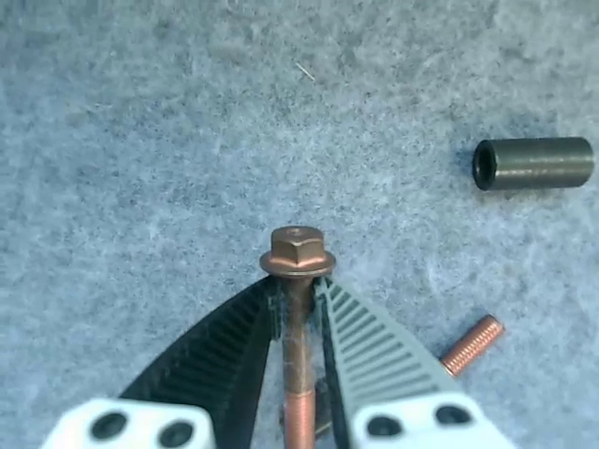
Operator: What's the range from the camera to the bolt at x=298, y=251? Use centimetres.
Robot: about 11.5 centimetres
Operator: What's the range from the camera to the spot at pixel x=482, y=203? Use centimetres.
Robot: about 16.0 centimetres
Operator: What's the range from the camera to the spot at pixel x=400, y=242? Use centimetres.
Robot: about 16.2 centimetres
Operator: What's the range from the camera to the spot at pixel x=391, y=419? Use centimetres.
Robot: about 7.4 centimetres
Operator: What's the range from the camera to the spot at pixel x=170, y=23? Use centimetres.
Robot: about 14.7 centimetres
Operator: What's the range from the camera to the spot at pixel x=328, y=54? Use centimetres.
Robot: about 15.0 centimetres
